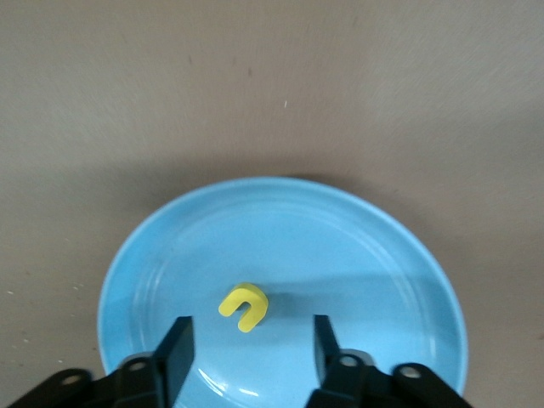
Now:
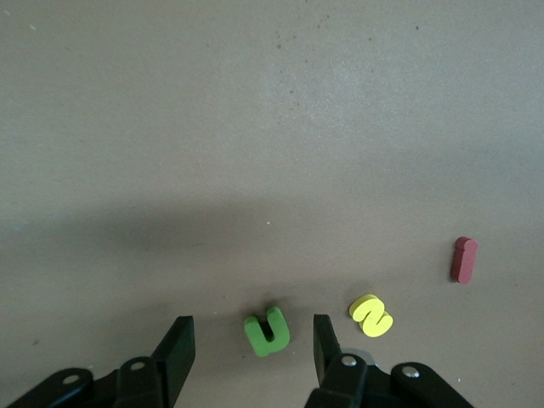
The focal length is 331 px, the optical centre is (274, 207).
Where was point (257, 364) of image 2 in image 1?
out of view
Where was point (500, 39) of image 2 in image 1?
out of view
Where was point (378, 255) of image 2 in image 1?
out of view
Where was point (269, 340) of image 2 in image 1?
out of view
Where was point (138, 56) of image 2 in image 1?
out of view
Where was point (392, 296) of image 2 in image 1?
out of view
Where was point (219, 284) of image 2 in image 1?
out of view
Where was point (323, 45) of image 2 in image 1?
out of view
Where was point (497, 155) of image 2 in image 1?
out of view
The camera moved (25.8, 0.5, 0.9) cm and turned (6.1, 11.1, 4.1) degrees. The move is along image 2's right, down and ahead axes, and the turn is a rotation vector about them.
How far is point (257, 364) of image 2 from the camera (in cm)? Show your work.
Same point in image 1: out of view, so can't triangulate
Depth by eye ≈ 20.4 cm
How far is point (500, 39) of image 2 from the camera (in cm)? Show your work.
Same point in image 1: out of view, so can't triangulate
Depth by eye ≈ 18.8 cm
